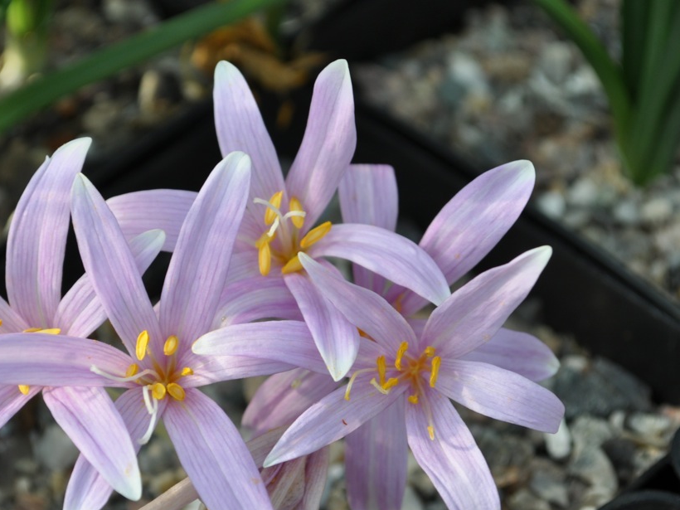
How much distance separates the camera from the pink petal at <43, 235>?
7.7 in

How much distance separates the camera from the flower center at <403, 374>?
7.8 in

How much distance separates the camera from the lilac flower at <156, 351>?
7.6 in

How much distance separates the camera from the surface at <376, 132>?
11.4 in

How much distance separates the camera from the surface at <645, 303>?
10.4 in

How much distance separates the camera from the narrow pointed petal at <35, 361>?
7.2 in

